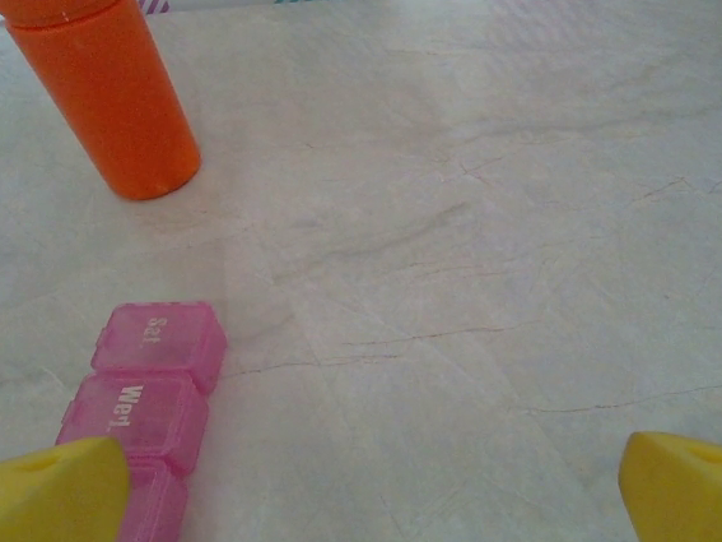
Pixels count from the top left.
Operator: What's the distance to the pill box at <149, 412> from the camera position?
Options: 11.0 cm | 15.8 cm | 7.7 cm
Robot: 15.8 cm
Operator: I want to know how far the pill box at <149, 412> is from pixel <250, 114>.
Options: 10.4 cm | 39.4 cm | 76.9 cm | 20.2 cm
Robot: 20.2 cm
Operator: Find the distance between pixel <79, 485> and the camera.
Options: 5.3 cm | 11.7 cm | 7.9 cm
Robot: 7.9 cm
Operator: What is the depth value of pixel <478, 96>?
Options: 43.4 cm | 19.5 cm | 29.1 cm | 64.6 cm
Robot: 29.1 cm
Operator: Using depth, how far is pixel <602, 412> from pixel <478, 96>?
Options: 11.6 cm | 33.1 cm | 19.6 cm | 56.1 cm
Robot: 19.6 cm
Operator: How far is pixel <566, 254> from pixel <517, 468>?
Options: 13.4 cm | 9.4 cm
Robot: 9.4 cm
Operator: When you look at this picture and think about how far things are from the camera, which would you say is nearer, pixel <517, 468> or pixel <31, 204>?
Options: pixel <517, 468> | pixel <31, 204>
Robot: pixel <517, 468>
Operator: Check: pixel <602, 412> nearer than 40 cm to camera?
Options: Yes | No
Robot: Yes
